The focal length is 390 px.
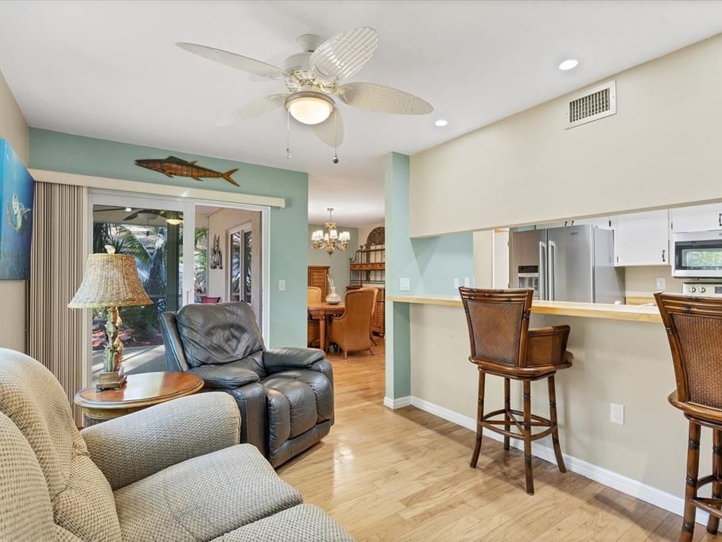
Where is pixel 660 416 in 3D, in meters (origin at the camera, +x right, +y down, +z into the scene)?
(1.59, 0.77, 2.08)

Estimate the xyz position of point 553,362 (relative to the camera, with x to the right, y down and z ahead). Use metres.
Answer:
(1.13, 0.54, 2.30)

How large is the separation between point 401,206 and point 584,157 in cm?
167

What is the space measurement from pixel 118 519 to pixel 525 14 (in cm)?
240

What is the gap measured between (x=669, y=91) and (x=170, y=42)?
259 centimetres

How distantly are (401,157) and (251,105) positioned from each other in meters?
1.95

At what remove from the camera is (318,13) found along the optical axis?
1753mm

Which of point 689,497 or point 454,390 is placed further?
point 454,390

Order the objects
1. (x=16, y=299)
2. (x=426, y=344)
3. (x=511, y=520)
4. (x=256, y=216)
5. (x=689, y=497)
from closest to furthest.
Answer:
(x=689, y=497) < (x=511, y=520) < (x=16, y=299) < (x=426, y=344) < (x=256, y=216)

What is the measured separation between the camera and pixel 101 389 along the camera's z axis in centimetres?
204

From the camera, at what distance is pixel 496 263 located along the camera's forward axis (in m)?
4.50

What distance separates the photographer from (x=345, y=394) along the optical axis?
4.05m

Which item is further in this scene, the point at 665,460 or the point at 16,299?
the point at 16,299

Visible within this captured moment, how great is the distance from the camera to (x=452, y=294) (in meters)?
4.16

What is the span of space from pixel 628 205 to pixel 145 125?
337cm

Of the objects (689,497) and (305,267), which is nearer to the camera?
(689,497)

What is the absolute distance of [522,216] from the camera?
110 inches

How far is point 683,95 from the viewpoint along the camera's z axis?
2011mm

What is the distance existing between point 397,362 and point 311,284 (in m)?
4.95

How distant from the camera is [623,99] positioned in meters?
2.23

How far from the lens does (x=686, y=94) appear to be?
200cm

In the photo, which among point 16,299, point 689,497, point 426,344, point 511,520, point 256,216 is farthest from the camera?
point 256,216

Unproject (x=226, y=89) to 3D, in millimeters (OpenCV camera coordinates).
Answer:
(-846, -1137, 2455)
